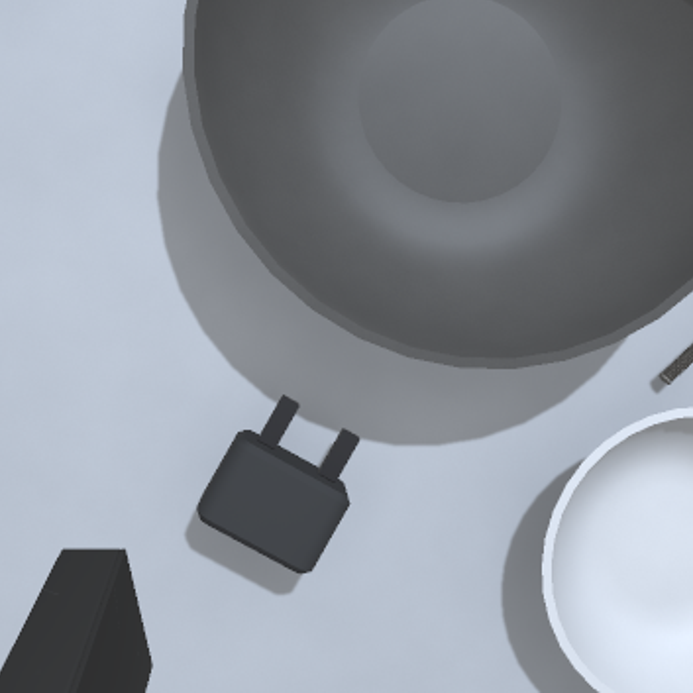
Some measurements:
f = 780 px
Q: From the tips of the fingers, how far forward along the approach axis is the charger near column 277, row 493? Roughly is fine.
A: Approx. 0.11 meters.
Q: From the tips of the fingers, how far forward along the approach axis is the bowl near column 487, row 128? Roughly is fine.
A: Approx. 0.19 meters.
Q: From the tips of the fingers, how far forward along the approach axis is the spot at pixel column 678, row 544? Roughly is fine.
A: Approx. 0.13 meters.
